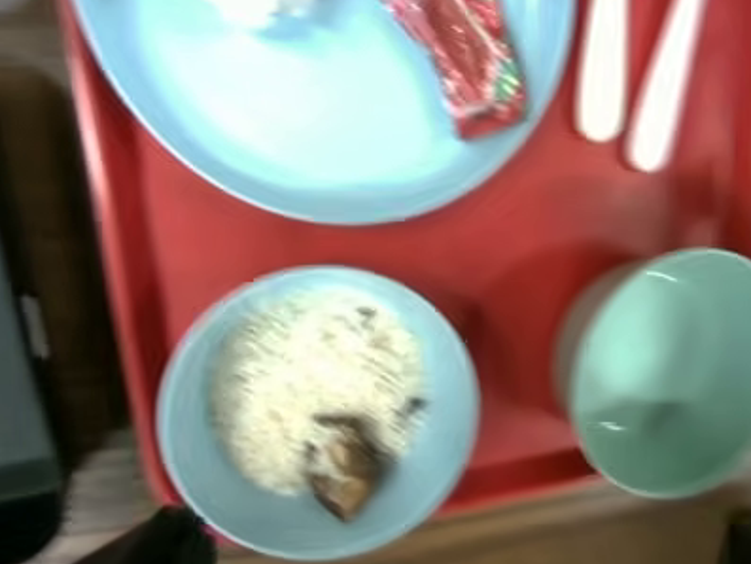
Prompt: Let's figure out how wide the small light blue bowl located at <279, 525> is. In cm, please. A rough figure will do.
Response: Maybe 13 centimetres.

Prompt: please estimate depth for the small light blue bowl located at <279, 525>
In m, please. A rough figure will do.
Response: It's about 0.25 metres away.

